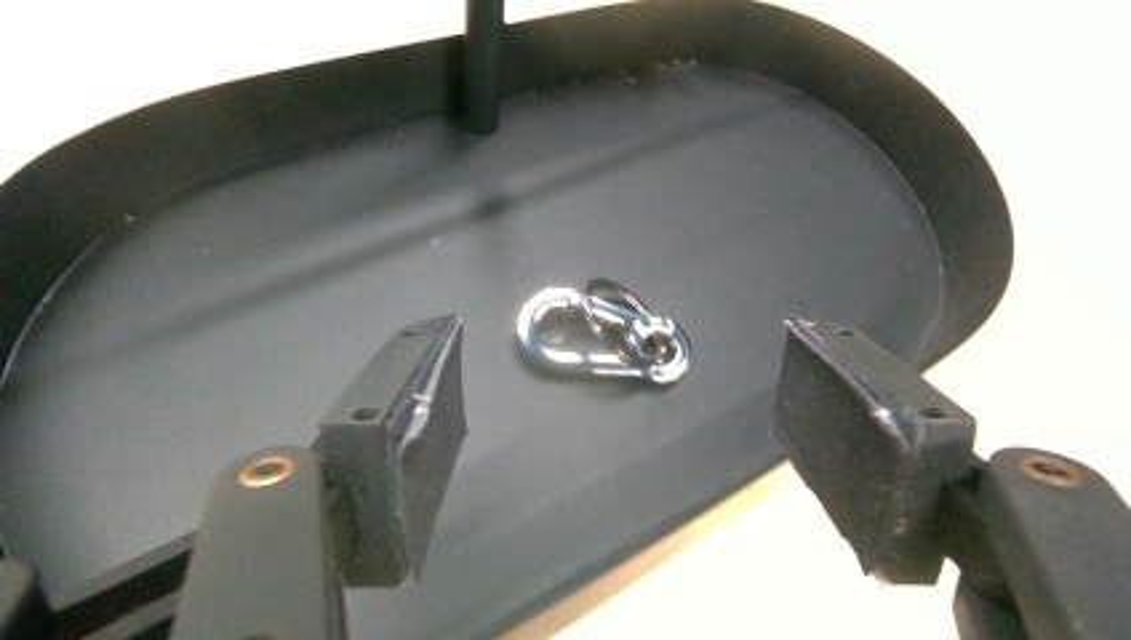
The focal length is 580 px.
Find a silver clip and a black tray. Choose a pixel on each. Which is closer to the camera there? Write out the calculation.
Silver clip: at (641, 337), depth ≈ 16.5 cm
Black tray: at (724, 164), depth ≈ 21.5 cm
Depths: 16.5 < 21.5
Closer: silver clip
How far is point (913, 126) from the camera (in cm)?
22.0
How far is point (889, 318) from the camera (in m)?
0.192
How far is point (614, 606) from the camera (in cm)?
13.6
